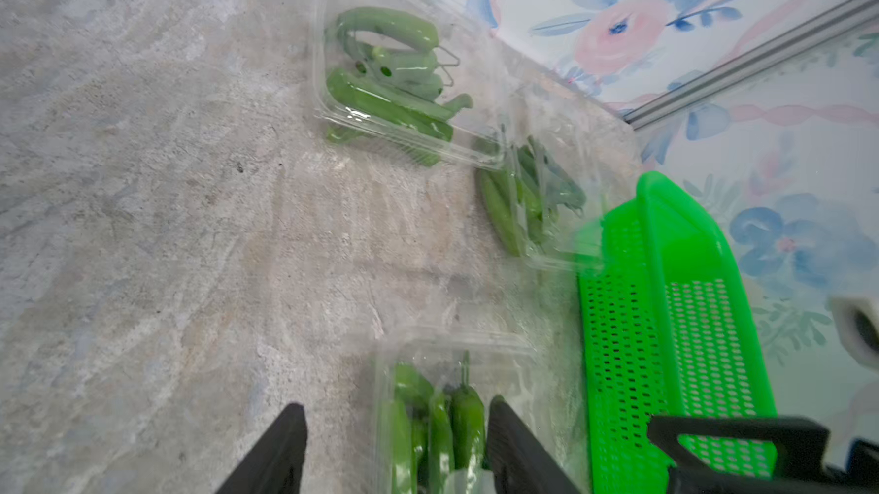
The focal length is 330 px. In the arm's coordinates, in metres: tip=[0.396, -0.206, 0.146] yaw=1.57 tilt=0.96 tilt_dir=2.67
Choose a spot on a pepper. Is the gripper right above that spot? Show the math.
Pepper: at (440, 423)
Spot straight below the gripper: (281, 383)
Error right in the image: about 0.091 m
Error up in the image: about -0.024 m
Image right, in the arm's axes = (cos(yaw), sin(yaw)) = (cos(1.57), sin(1.57)) = (0.001, 1.000)
Image up, in the arm's axes = (-sin(yaw), cos(yaw)) = (-1.000, 0.001)
Move = error right * image right + error up * image up = 0.091 * (0.001, 1.000) + (-0.024) * (-1.000, 0.001) = (0.024, 0.091) m
Goal = tip + move = (0.396, -0.206) + (0.024, 0.091) = (0.420, -0.115) m
Length of the move = sqrt(0.024^2 + 0.091^2) = 0.094 m
Lined up (within 0.02 m)? 0.094 >= 0.02, so no
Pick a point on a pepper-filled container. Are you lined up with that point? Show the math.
Pepper-filled container: at (407, 79)
Spot straight below the gripper: (281, 383)
Error right in the image: about 0.064 m
Error up in the image: about 0.209 m
Image right, in the arm's axes = (cos(yaw), sin(yaw)) = (cos(1.57), sin(1.57)) = (0.001, 1.000)
Image up, in the arm's axes = (-sin(yaw), cos(yaw)) = (-1.000, 0.001)
Move = error right * image right + error up * image up = 0.064 * (0.001, 1.000) + 0.209 * (-1.000, 0.001) = (-0.209, 0.064) m
Goal = tip + move = (0.396, -0.206) + (-0.209, 0.064) = (0.187, -0.142) m
Length of the move = sqrt((-0.209)^2 + 0.064^2) = 0.219 m
Lined up (within 0.02 m)? 0.219 >= 0.02, so no
